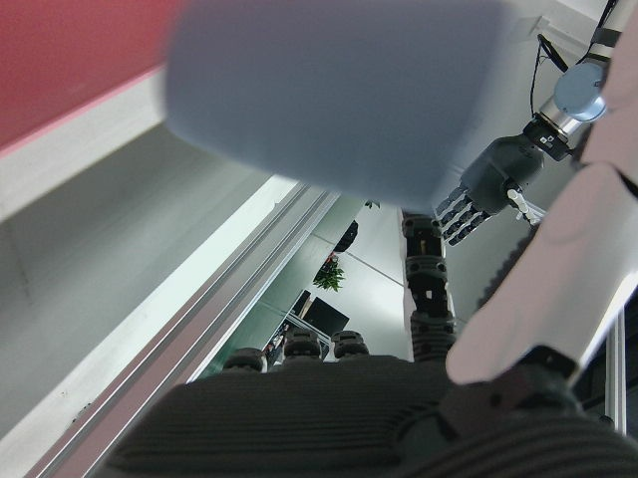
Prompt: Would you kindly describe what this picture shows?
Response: A tilted close-up view from a robot's wrist shows a dark robotic hand in the foreground, a blurry pale object at the top, another robotic hand in the background, and a bright room with a green plant.

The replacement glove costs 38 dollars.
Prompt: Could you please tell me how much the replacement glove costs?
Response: The replacement glove costs 38 dollars.

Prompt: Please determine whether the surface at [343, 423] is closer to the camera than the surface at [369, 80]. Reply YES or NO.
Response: YES.

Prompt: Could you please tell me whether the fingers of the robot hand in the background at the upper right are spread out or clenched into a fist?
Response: Spread out, not clenched

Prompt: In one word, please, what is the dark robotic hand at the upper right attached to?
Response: Arm

